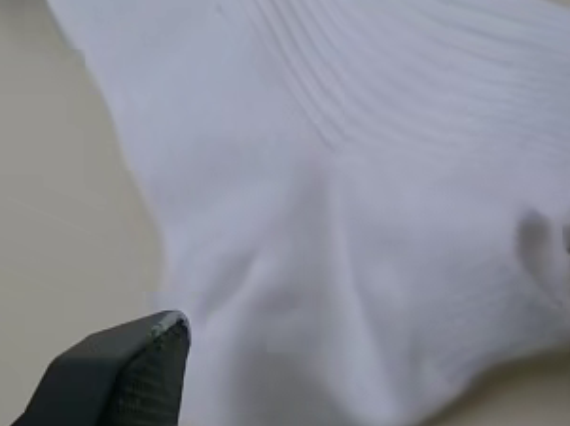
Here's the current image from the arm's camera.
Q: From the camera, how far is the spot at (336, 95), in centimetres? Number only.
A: 15.3
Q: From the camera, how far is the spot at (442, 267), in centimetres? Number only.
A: 11.2
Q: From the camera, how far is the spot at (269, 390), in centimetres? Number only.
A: 12.4
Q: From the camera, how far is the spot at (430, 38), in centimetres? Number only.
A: 14.9
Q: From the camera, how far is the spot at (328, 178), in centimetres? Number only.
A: 14.1
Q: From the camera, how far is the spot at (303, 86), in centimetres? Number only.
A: 15.8
